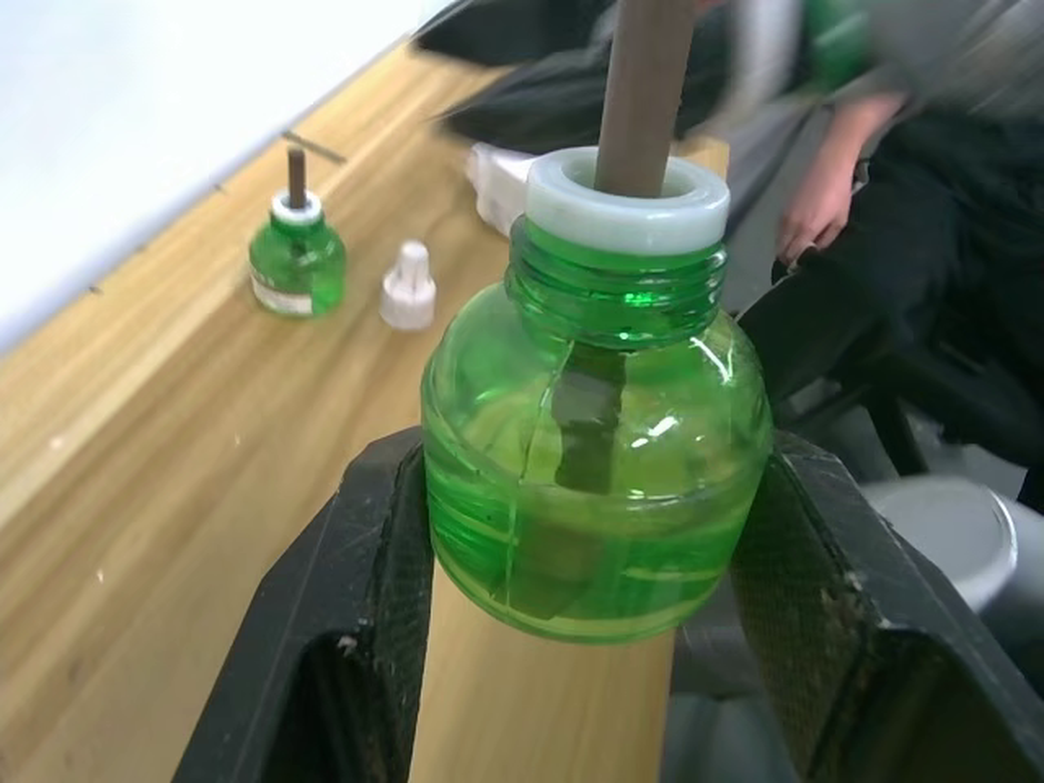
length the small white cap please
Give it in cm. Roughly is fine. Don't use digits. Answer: Four centimetres.
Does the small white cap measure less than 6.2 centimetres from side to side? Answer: Yes.
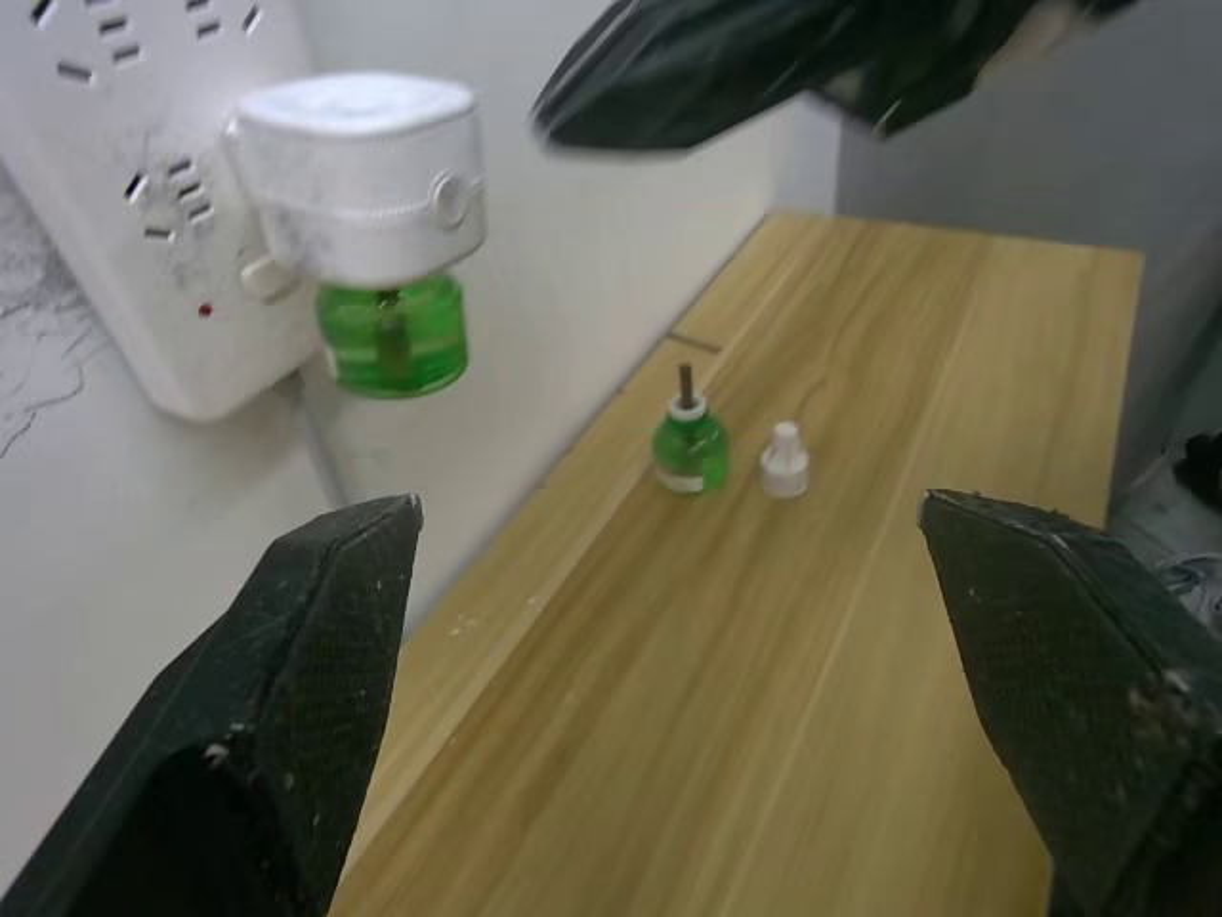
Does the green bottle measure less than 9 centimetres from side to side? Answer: Yes.
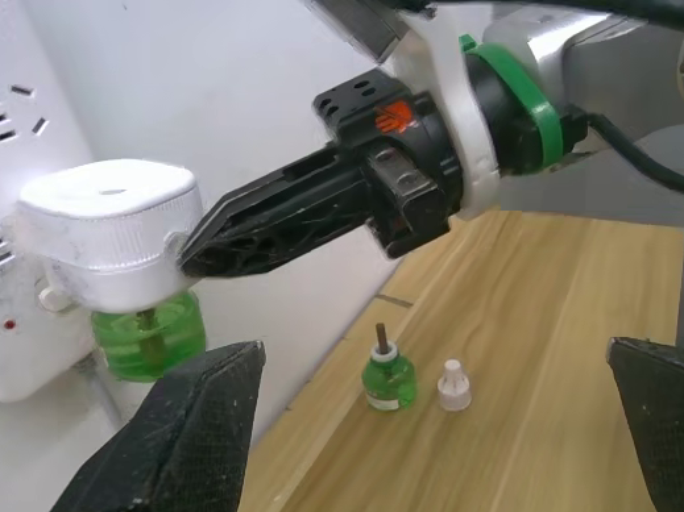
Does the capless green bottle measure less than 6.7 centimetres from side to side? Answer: Yes.
